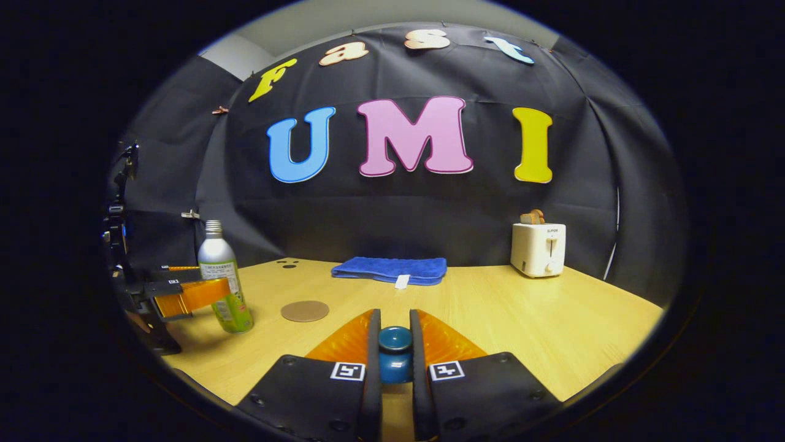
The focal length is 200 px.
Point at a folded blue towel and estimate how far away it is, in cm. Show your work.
Position in the image: (392, 270)
Endpoints: (331, 270), (446, 272)
Apparent size = √((446 - 331)² + (272 - 270)²) = 115 px
Physical size ≈ 37.3 cm
Distance = focal length · physical size / apparent size = 200 · 37.3 / 115 = 64.9 cm
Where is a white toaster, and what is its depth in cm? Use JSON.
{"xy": [540, 249], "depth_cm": 44.3}
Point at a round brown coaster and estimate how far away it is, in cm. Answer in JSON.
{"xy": [304, 310], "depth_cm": 33.6}
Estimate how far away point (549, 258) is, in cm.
42.7
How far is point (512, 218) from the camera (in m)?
0.631
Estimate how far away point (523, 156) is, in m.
0.537
